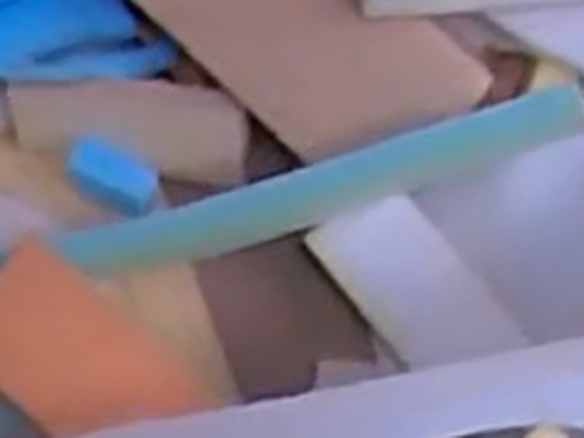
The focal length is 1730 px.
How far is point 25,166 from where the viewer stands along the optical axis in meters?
1.42

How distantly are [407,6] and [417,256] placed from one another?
181mm

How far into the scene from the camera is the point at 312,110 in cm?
130.6

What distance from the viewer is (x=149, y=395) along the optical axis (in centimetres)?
131.2

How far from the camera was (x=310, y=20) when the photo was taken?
127.0 centimetres

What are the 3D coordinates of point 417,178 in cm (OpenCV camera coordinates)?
(9.0, -2.9, 126.1)

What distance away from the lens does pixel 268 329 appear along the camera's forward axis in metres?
1.30

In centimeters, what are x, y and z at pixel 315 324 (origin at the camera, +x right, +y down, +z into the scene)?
(1.7, 7.9, 129.8)

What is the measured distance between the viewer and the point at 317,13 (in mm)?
1267

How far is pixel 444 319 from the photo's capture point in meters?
1.27

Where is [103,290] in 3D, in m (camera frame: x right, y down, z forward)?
(-0.143, 0.055, 1.310)

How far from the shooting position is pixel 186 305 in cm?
131.2

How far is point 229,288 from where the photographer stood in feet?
4.28

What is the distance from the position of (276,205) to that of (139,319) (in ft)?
0.46
